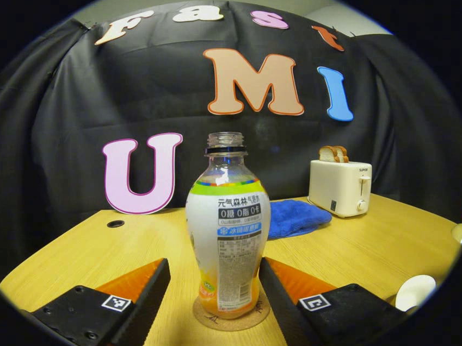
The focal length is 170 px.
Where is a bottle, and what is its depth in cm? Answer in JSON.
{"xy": [227, 206], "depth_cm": 9.6}
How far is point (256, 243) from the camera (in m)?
0.104
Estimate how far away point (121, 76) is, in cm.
43.2
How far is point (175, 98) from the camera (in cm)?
48.2
